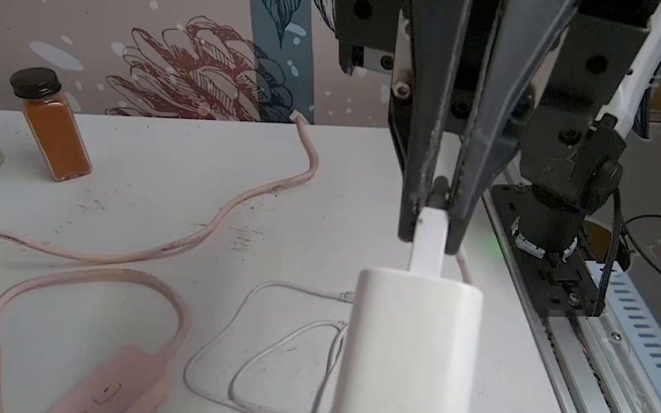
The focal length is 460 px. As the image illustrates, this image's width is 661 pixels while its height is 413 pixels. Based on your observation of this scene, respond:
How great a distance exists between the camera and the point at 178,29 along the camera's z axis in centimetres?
71.8

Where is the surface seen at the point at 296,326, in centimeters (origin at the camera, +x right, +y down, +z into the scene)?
(-3.1, 10.5, 42.2)

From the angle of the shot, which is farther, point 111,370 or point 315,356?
point 315,356

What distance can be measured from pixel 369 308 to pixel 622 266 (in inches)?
20.16

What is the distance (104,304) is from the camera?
44.0 cm

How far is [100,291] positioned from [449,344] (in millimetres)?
441

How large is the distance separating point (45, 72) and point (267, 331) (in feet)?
1.185

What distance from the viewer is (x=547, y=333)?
0.425 m

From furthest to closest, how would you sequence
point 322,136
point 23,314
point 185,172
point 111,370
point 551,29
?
point 322,136, point 185,172, point 23,314, point 111,370, point 551,29

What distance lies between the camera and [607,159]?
1.288 ft

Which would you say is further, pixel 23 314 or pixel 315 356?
pixel 23 314

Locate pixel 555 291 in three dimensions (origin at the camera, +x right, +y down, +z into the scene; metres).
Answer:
(0.231, 0.081, 0.449)

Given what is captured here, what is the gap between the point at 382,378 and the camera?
0.083 meters

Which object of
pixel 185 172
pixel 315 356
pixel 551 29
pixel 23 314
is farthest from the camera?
pixel 185 172

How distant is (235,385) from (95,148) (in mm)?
397

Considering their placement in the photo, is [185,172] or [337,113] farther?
[337,113]

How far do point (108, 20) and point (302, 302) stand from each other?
50.1cm

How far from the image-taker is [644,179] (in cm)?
62.1

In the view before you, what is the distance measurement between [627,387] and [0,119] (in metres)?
0.805

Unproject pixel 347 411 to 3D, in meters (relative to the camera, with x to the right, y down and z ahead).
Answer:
(0.003, 0.036, 0.083)

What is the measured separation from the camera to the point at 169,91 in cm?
76.9

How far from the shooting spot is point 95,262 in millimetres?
477

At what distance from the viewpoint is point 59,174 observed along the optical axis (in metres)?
0.578
